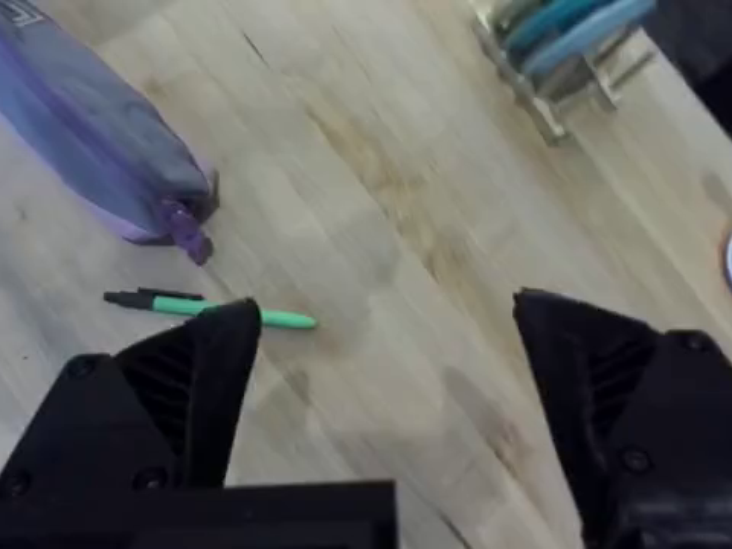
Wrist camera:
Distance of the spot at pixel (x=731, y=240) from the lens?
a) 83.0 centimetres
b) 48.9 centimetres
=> b
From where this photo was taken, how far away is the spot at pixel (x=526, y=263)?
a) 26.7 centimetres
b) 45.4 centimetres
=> b
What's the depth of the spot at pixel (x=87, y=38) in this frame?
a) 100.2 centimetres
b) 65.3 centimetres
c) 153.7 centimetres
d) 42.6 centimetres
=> d
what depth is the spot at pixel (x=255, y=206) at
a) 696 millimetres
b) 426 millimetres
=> b
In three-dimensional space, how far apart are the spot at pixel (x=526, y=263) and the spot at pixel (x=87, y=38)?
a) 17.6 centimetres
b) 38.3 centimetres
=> b
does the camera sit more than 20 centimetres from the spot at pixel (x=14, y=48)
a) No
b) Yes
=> b
